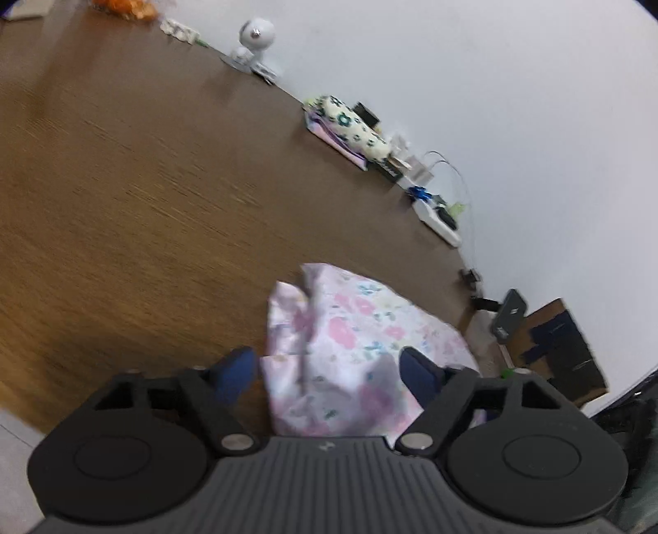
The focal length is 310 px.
(1) camera distance: the point at (x=389, y=37) less than the point at (x=213, y=72)?
Options: Yes | No
Solution: No
(2) Find the distance between the point at (x=175, y=247) and the camera.
Options: 6.7 inches | 3.6 inches
Solution: 6.7 inches
(3) How far is it from the point at (x=105, y=346) over to the point at (x=175, y=247)?
Options: 3.1 inches | 1.6 inches | 6.2 inches
Solution: 3.1 inches
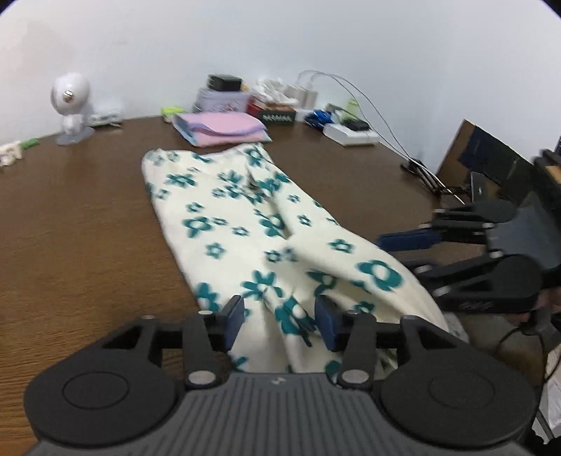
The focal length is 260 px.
(4) camera distance: the point at (x=362, y=58) less than the point at (x=191, y=414)?
Options: Yes | No
Solution: No
(5) Find the distance between the point at (x=62, y=160) and the camera.
Options: 5.1 inches | 8.4 inches | 13.7 inches
Solution: 13.7 inches
(6) How far is it from the point at (x=362, y=58) over to the point at (x=221, y=337)?
Options: 16.1 inches | 35.4 inches
Solution: 35.4 inches
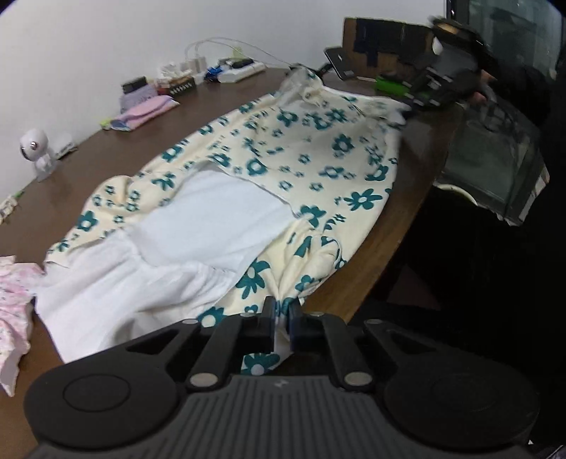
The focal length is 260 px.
(7) camera distance: the point at (x=483, y=151) less than the point at (x=213, y=68)?
Options: No | Yes
Solution: No
(8) Find the distance between the point at (x=327, y=334) and the camera.
Options: 3.4 inches | 15.8 inches | 1.5 inches | 7.3 inches
Solution: 3.4 inches
(9) How far is it from the point at (x=328, y=42) over to the point at (x=187, y=130)?
Options: 60.6 inches | 86.1 inches | 30.1 inches | 42.7 inches
Solution: 42.7 inches
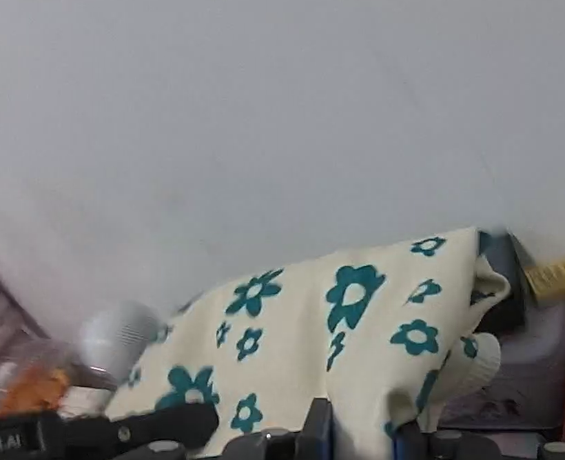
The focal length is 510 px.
(10) camera distance: the point at (x=247, y=27) less than the point at (x=500, y=130)?
Options: No | Yes
Solution: No
(11) Find the distance between the point at (x=466, y=188) and the camera.
Options: 7.3 inches | 11.1 inches
Solution: 11.1 inches
(12) How far is it from the point at (x=500, y=130) over to the point at (x=247, y=27)?
Options: 48.1 inches | 24.3 inches | 12.3 inches | 6.2 inches
Solution: 6.2 inches
